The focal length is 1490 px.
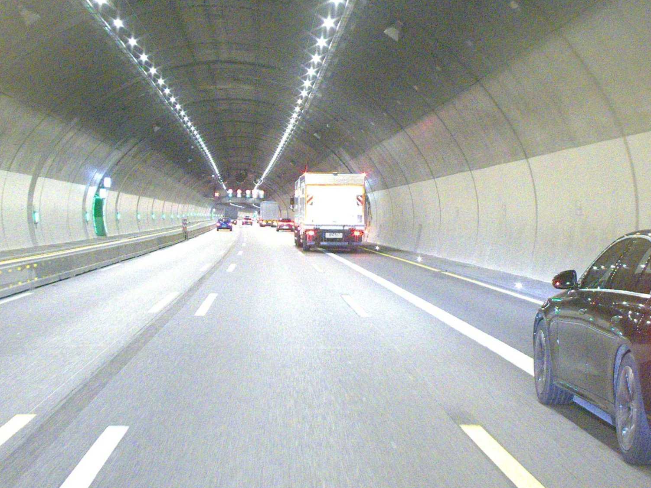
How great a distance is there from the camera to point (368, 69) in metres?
53.0

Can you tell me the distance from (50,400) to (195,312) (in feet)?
35.8

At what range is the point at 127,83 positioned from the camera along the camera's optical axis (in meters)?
61.8

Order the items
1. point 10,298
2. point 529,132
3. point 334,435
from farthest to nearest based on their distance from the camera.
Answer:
point 529,132 > point 10,298 > point 334,435

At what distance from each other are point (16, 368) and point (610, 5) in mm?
12992

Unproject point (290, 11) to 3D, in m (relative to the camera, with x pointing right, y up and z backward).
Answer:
(-1.09, 7.24, -46.55)

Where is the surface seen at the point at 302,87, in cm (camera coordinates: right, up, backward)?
(-114, 756, -7233)

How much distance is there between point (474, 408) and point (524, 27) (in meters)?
19.2

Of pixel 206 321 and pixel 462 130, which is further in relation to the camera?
pixel 462 130

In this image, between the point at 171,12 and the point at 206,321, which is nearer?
the point at 206,321

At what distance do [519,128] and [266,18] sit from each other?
13.9m

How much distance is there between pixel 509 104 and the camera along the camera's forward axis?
37384mm

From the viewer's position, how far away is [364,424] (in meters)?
10.9

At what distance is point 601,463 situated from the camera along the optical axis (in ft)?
31.3

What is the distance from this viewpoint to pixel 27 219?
59494mm

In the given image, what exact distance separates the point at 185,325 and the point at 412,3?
18241mm

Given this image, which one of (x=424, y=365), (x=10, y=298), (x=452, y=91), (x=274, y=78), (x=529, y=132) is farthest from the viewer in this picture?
(x=274, y=78)

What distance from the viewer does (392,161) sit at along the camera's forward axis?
75433mm

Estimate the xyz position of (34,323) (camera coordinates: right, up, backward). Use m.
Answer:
(-3.98, -1.08, -20.26)

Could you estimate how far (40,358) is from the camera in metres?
15.6

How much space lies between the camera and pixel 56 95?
53050 mm

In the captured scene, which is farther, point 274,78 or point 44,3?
point 274,78

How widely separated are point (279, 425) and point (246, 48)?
49.8 metres
